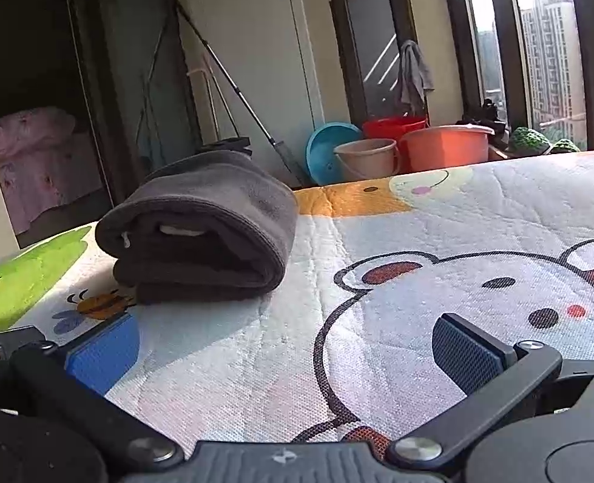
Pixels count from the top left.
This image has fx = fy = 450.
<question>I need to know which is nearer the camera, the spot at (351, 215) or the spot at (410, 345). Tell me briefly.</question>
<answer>The nearer one is the spot at (410, 345).</answer>
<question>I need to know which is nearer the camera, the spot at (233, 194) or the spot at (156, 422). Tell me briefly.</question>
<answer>The nearer one is the spot at (156, 422).</answer>
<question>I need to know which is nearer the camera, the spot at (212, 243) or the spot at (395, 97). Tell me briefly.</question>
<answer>The nearer one is the spot at (212, 243).</answer>
